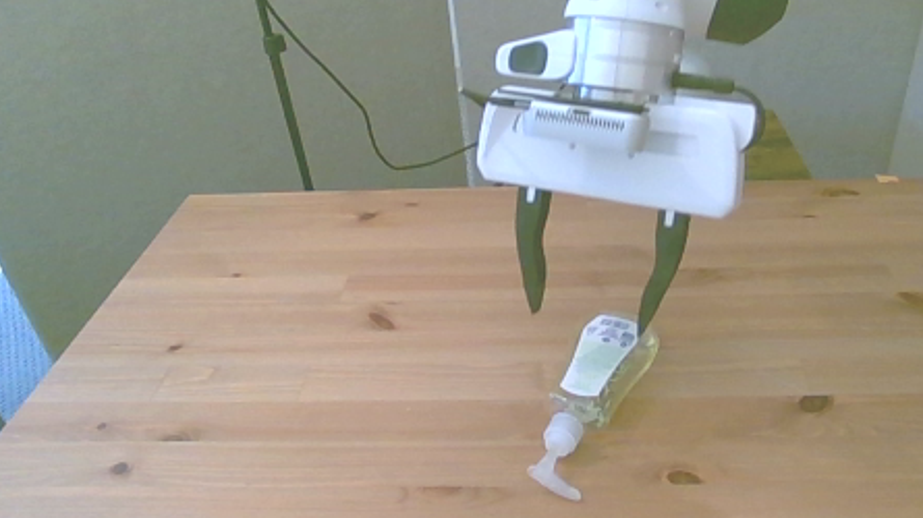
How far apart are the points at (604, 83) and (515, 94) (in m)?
0.080
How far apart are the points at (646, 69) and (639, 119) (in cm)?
3.8
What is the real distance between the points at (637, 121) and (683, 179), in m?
0.053
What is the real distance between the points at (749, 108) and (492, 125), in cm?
19.1
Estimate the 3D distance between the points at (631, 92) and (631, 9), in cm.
5.7
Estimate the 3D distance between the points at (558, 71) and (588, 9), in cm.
4.7
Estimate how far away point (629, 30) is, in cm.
55.0
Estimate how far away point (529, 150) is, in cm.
61.4
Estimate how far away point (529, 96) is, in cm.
60.4
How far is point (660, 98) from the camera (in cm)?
57.2
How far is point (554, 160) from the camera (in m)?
0.608
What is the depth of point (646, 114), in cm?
57.7
